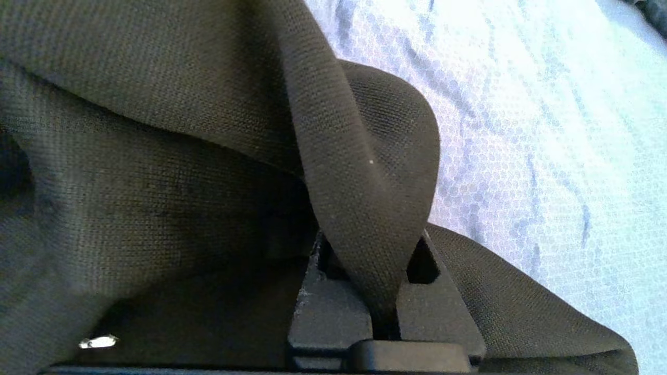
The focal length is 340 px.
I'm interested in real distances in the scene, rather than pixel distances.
Kindly provide the distance between the point at 432,55 and the point at 403,44. No need to be exact. Reply in plain English. My estimate is 23 millimetres.
Is the separation between the point at 403,44 and the camera under 500 millimetres? Answer yes or no. yes
Along the viewing direction, how far away is the point at 432,55? No need to be exact. Reply in plain English. Depth: 237 millimetres.
